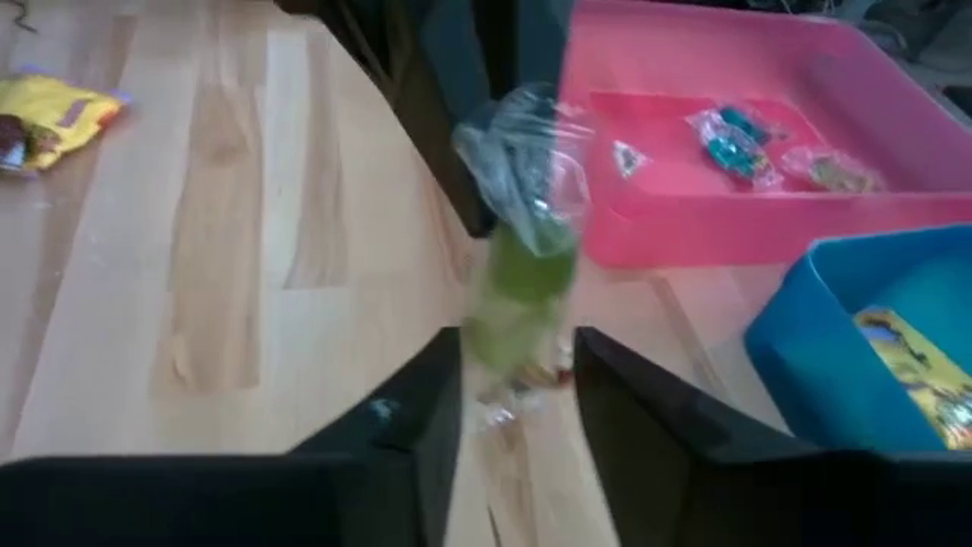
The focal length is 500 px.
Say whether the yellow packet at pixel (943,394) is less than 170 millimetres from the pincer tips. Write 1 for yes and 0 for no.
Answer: 0
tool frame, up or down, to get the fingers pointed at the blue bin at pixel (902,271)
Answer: down
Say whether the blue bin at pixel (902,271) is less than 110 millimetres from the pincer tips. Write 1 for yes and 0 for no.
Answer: 0
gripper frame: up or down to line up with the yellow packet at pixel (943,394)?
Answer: down
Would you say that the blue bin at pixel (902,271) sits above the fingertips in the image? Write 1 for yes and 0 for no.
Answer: 1
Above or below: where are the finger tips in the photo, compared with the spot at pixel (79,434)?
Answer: above
